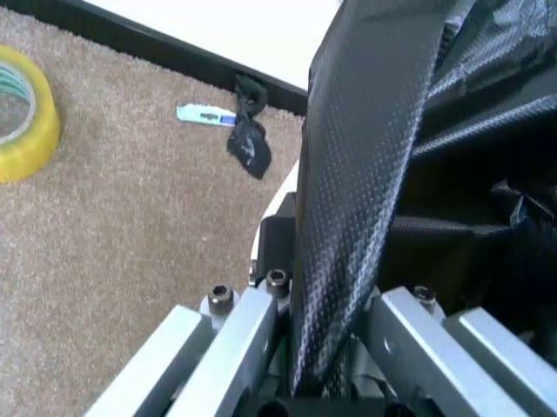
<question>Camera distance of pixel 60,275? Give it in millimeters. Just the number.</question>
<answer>347</answer>
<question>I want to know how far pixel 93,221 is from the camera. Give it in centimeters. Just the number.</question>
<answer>38.0</answer>
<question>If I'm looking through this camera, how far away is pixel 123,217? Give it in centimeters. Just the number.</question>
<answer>39.7</answer>
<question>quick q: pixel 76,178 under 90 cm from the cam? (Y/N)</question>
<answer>Y</answer>
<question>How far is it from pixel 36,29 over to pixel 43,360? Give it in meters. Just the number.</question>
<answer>0.351</answer>
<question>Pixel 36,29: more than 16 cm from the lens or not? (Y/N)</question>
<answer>Y</answer>
